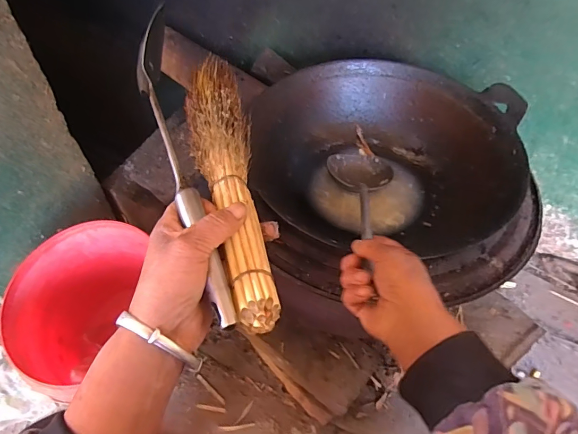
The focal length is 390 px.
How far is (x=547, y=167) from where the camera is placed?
79.3cm

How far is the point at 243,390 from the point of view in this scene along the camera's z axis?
0.746 metres

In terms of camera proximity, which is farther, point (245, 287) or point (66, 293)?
point (66, 293)

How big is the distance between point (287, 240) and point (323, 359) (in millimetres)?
254

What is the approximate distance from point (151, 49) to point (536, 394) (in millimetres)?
485

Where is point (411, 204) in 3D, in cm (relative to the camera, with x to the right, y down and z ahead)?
(18.8, -2.2, 65.4)

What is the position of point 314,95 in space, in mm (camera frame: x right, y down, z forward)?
(40, -214, 686)

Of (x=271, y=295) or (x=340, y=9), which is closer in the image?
(x=271, y=295)

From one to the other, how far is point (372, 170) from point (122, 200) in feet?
1.684

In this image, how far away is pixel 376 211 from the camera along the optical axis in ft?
2.121

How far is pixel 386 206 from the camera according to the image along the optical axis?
0.649 meters

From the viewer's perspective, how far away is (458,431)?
287 mm

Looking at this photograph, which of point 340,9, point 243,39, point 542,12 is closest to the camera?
point 542,12

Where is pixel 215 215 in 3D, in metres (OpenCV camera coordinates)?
(-0.056, -0.001, 0.287)

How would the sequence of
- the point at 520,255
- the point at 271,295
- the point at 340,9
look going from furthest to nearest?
the point at 340,9 → the point at 520,255 → the point at 271,295

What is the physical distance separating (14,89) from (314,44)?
1.813ft

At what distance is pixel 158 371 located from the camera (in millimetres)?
259

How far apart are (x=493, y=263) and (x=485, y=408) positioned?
0.284 metres

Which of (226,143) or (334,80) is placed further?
(334,80)

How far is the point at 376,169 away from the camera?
700 mm

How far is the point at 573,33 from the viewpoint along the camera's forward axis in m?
0.615

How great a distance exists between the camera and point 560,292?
2.944ft

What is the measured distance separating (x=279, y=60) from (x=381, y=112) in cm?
23.2
